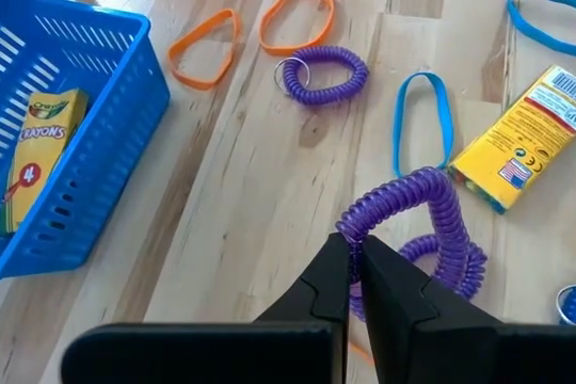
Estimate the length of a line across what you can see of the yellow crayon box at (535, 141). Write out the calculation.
Physical size ≈ 3.6 cm
Edge pixels: (504, 112), (553, 158)
Size in pixels = √((553 − 504)² + (158 − 112)²) = 67 px
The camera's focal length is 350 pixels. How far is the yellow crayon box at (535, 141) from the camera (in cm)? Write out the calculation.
Distance from the camera = focal length × physical size / size in pixels = 350 × 3.6 / 67 = 18.8 cm
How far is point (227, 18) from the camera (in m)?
0.258
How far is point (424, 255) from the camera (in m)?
0.180
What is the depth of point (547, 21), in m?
0.229
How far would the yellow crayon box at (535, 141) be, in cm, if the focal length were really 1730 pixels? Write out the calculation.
Distance from the camera = focal length × physical size / size in pixels = 1730 × 3.6 / 67 = 93.0 cm
